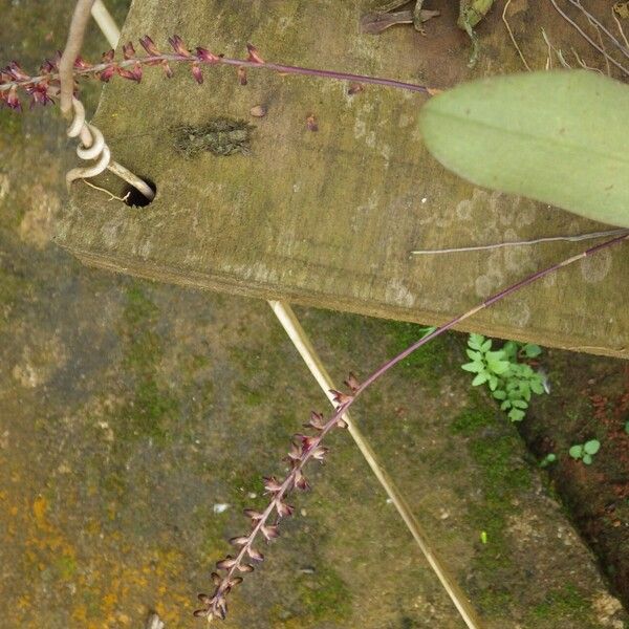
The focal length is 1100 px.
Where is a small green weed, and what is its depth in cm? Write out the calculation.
Pixel: (505, 373)
Edges: (470, 334), (529, 399)
Apparent size = √((529 − 470)² + (399 − 334)²) = 88 px
True size ≈ 4.5 cm
Depth = focal length × true size ÷ apparent size = 1100 × 4.5 ÷ 88 = 56.2 cm
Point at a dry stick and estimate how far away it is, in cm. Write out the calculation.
Pixel: (522, 243)
Edges: (411, 254), (627, 231)
Apparent size = √((627 − 411)² + (254 − 231)²) = 217 px
True size ≈ 8.4 cm
Depth = focal length × true size ÷ apparent size = 1100 × 8.4 ÷ 217 = 42.6 cm
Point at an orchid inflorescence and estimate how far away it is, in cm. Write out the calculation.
Pixel: (276, 504)
Edges: (204, 615), (353, 376)
Apparent size = √((353 − 204)² + (615 − 376)²) = 282 px
True size ≈ 9.8 cm
Depth = focal length × true size ÷ apparent size = 1100 × 9.8 ÷ 282 = 38.2 cm
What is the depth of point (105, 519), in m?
0.576
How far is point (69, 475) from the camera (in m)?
0.580
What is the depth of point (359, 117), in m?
0.436
